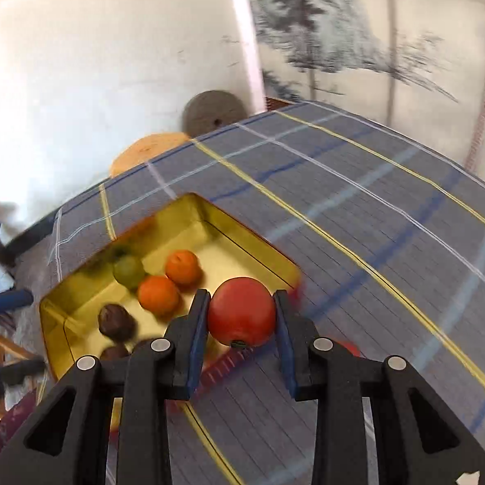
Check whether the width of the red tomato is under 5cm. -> Yes.
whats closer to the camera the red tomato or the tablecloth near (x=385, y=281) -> red tomato
